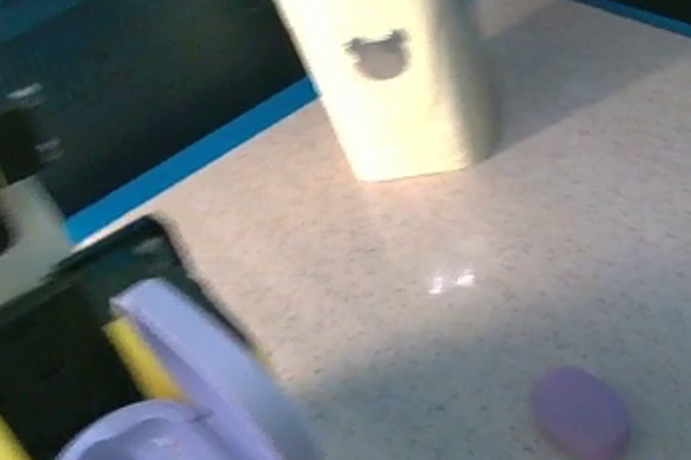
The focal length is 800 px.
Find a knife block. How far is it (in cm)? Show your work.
Location: (384, 53)
Edges: (300, 53), (471, 12)
Size in pixels = √((471 - 300)² + (53 - 12)²) = 176 px
Real size ≈ 13.3 cm
Depth = focal length · real size / size in pixels = 800 · 13.3 / 176 = 60.5 cm
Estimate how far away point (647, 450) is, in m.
0.43
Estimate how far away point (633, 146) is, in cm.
62.4
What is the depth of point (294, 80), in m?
0.87
